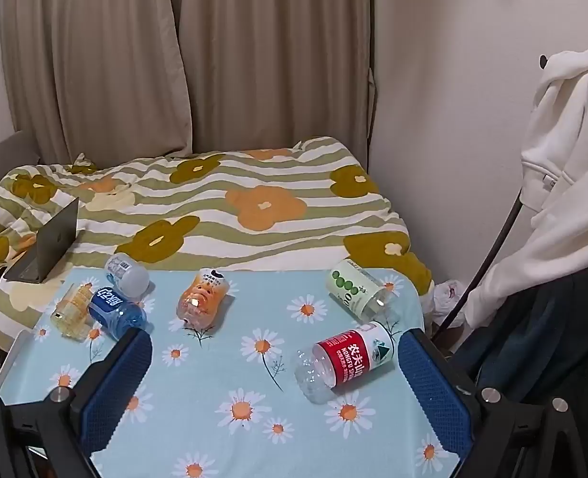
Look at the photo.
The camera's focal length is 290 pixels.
Operator: what is distance of pixel 365,381 to the camera
Robot: Close to 35.8cm.
Operator: Which is nearer to the camera, would you say: pixel 234,423 or pixel 101,48?
Robot: It looks like pixel 234,423 is nearer.
Operator: What distance separates pixel 232,107 from pixel 365,381?
Robot: Best guess: 150.1cm.
Operator: Under 300cm from the camera, pixel 356,40?
Robot: yes
Operator: depth of pixel 523,238
Robot: The camera is 54.1cm from pixel 523,238.
Operator: Measure how far pixel 356,40 and pixel 523,238 are from each other.
Robot: The distance is about 129.4cm.
Operator: Compute the norm of the vector from pixel 101,48 to pixel 242,1.
Robot: That's roughly 80.4cm.
